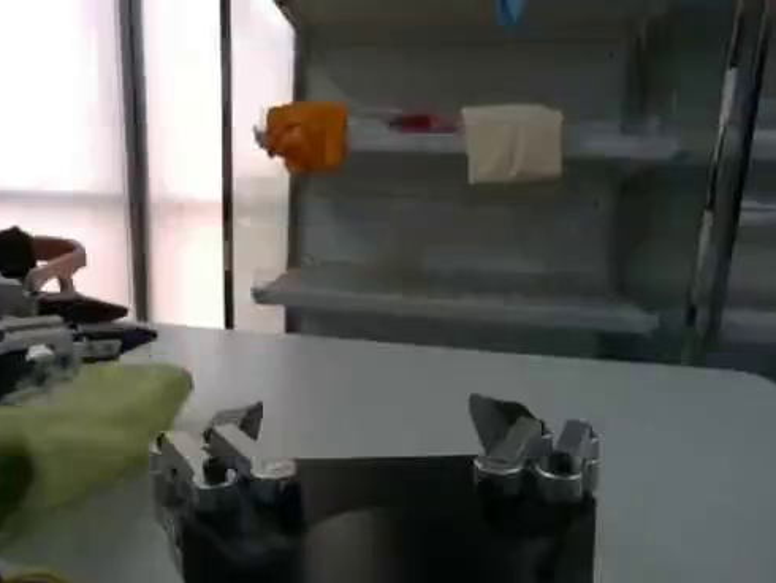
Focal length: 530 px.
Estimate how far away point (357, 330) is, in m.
1.600
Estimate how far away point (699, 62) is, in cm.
112.3
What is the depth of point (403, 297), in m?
1.225
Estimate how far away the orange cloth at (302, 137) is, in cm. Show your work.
Real size ≈ 17.6 cm
Edge pixels: (268, 137), (346, 137)
Size in the image = 346 − 268 = 78 px
Depth = focal length × real size ÷ size in the image = 530 × 17.6 ÷ 78 = 119.6 cm
